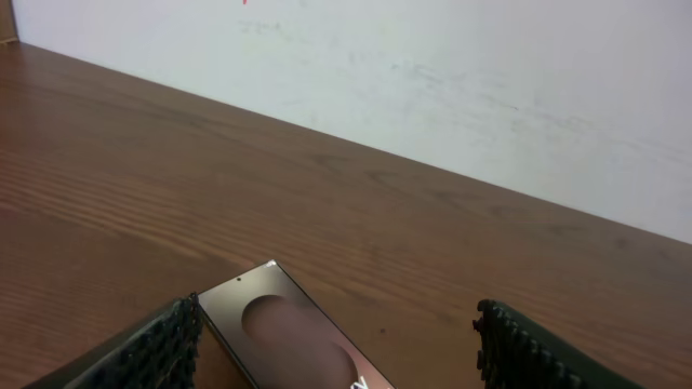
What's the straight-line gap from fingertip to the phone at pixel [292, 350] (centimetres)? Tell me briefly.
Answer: The phone at pixel [292, 350] is located 18 centimetres from the end effector's fingertips.
